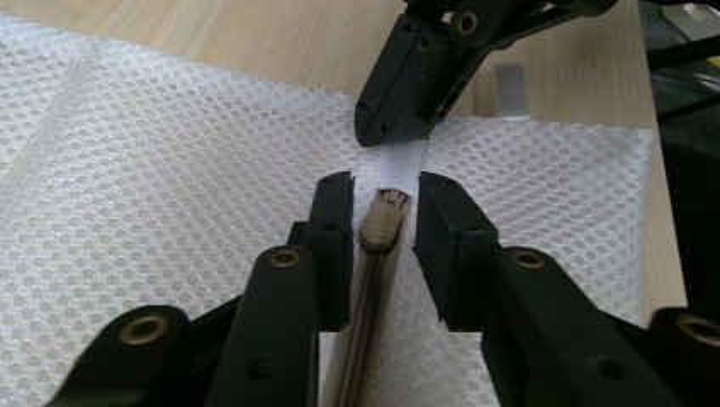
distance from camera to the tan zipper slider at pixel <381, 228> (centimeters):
12
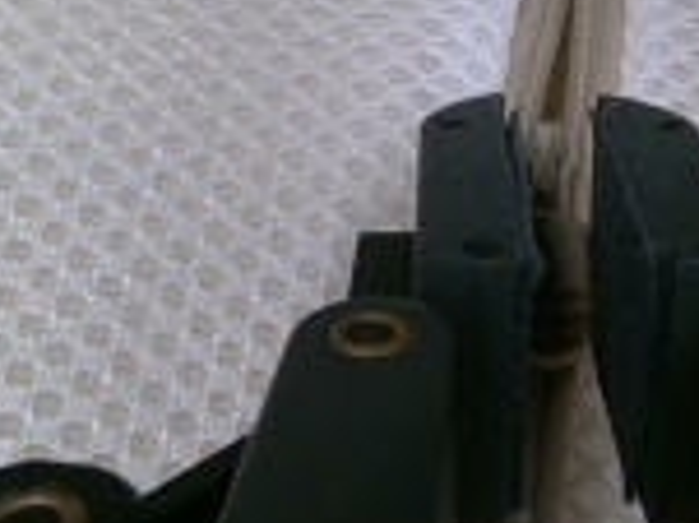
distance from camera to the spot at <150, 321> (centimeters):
12
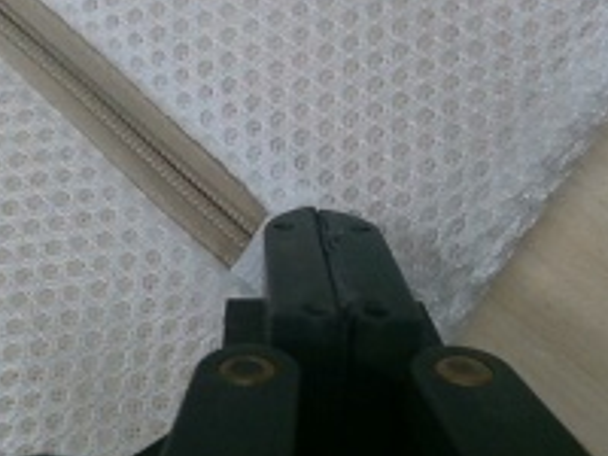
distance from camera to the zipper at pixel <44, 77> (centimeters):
12
